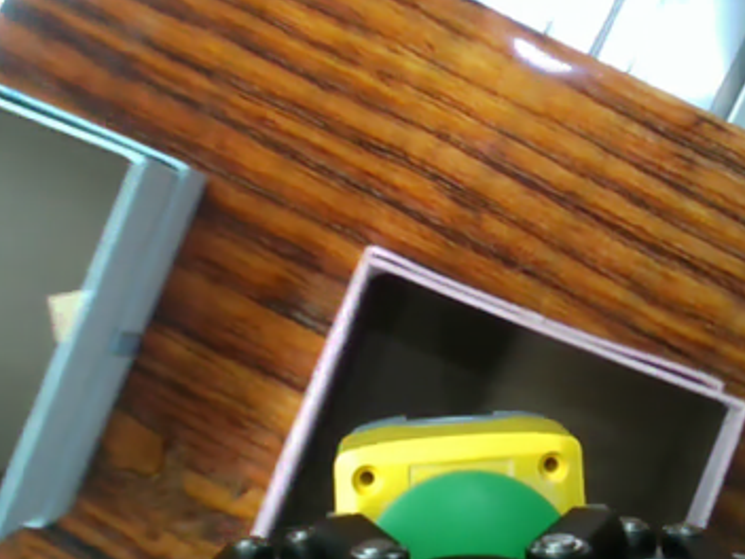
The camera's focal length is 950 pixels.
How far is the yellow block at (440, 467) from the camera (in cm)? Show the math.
Actual span ~ 4.6 cm
Opposite edges: (336, 471), (581, 462)
Span in the image = sqrt((581 - 336)**2 + (471 - 462)**2) = 245 px
Depth = focal length * actual span / span in the image = 950 * 4.6 / 245 = 17.8 cm
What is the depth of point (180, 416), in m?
0.400
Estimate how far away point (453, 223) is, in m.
0.404
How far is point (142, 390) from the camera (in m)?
0.400
